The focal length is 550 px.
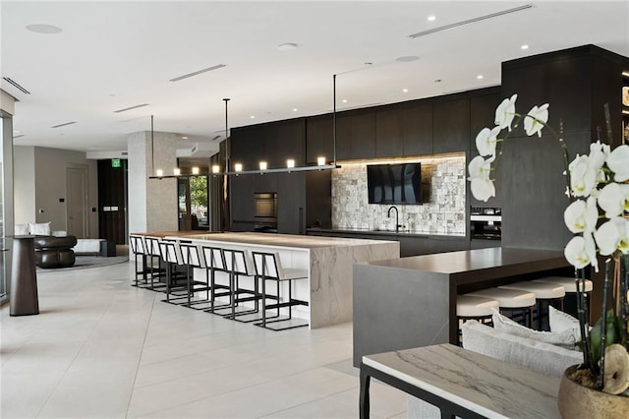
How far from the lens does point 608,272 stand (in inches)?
60.1

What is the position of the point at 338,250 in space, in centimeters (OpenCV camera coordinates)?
(29, 50, 677)

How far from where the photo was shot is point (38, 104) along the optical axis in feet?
29.0

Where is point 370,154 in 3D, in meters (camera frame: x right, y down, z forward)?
(0.96, -0.94, 9.59)

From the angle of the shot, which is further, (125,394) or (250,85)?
(250,85)

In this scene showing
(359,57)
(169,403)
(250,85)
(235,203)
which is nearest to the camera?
(169,403)

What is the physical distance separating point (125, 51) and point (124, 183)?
44.3 feet

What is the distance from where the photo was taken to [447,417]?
73.4 inches

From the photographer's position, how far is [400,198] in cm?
941

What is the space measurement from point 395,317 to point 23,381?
309cm

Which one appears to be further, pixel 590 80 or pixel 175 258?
pixel 175 258

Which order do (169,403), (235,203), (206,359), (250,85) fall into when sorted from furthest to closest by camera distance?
(235,203) > (250,85) > (206,359) > (169,403)

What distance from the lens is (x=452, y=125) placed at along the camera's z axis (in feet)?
27.4

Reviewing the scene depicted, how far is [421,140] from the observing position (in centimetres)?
880

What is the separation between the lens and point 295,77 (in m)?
7.04

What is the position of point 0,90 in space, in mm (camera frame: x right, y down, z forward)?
(-4355, -1643, 7684)

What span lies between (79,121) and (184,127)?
2069 millimetres

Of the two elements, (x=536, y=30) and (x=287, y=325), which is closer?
(x=536, y=30)

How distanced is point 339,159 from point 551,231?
477cm

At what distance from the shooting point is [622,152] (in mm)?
1407

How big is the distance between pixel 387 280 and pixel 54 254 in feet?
32.9

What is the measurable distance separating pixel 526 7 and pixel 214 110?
6127mm

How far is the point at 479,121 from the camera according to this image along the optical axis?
8023mm
